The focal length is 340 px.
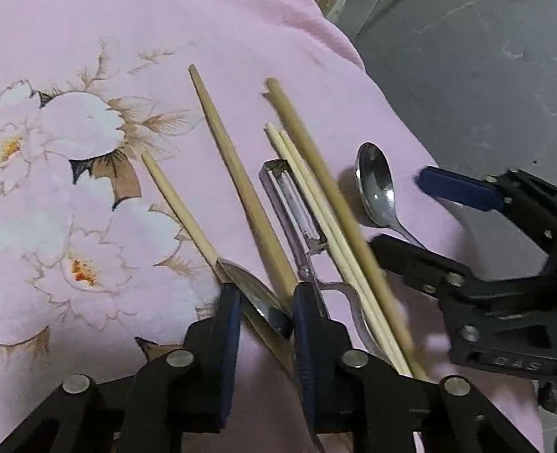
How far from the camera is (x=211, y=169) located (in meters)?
0.164

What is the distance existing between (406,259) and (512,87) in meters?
0.658

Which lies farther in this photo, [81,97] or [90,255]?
[81,97]

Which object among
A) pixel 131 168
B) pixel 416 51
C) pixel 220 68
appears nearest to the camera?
pixel 131 168

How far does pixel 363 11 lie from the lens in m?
0.793

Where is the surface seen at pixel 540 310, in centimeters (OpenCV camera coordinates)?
(12.4, 4.1, 12.2)

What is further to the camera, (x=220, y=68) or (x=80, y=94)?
(x=220, y=68)

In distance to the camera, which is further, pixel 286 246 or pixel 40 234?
pixel 286 246

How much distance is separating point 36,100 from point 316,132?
169 mm

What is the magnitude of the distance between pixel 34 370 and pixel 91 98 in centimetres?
13.7

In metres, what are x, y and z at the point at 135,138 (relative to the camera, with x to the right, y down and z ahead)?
(-0.071, -0.043, 0.155)

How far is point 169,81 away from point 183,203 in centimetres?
8.9

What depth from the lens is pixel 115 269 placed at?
117 mm

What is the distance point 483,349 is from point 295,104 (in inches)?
7.19

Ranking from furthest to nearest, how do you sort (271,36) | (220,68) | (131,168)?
(271,36)
(220,68)
(131,168)

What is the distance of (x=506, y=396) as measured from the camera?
162 millimetres

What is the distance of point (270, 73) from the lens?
0.747 feet

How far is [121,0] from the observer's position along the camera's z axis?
8.21 inches

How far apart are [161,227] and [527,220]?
201 millimetres

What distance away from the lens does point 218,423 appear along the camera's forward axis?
0.215 feet

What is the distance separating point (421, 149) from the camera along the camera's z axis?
25.1 centimetres

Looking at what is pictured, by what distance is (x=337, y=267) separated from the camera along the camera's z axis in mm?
161

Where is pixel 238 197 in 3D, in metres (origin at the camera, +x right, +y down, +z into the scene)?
(-0.019, -0.014, 0.161)
